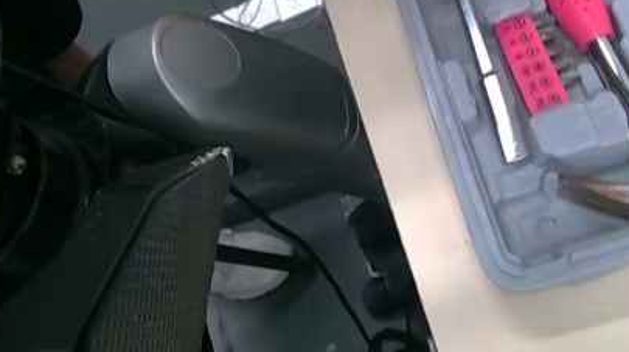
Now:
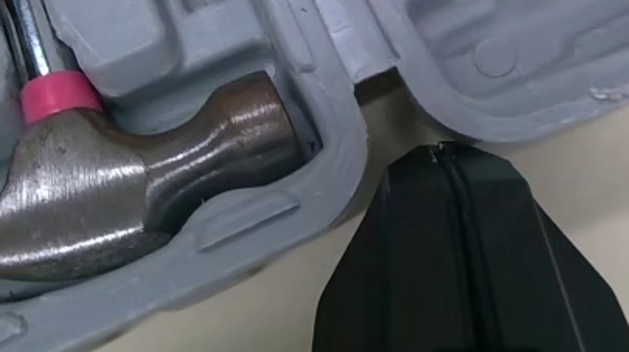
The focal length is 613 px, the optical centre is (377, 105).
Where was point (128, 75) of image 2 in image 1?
out of view
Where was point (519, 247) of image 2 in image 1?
on the gripper
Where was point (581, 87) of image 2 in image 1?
out of view
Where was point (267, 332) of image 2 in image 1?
out of view
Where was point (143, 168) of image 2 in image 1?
out of view
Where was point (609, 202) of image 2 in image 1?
out of view
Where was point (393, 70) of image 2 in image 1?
out of view
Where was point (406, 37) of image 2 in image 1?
out of view
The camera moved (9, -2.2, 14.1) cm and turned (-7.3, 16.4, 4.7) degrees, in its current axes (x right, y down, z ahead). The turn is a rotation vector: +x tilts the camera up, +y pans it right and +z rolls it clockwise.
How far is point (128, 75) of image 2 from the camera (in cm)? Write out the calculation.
Match in image 1: out of view, so can't triangulate
Estimated depth ≈ 10.6 cm
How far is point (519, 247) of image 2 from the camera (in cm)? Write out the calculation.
Match in image 1: it moves with the camera, so can't triangulate
Estimated depth ≈ 6.9 cm
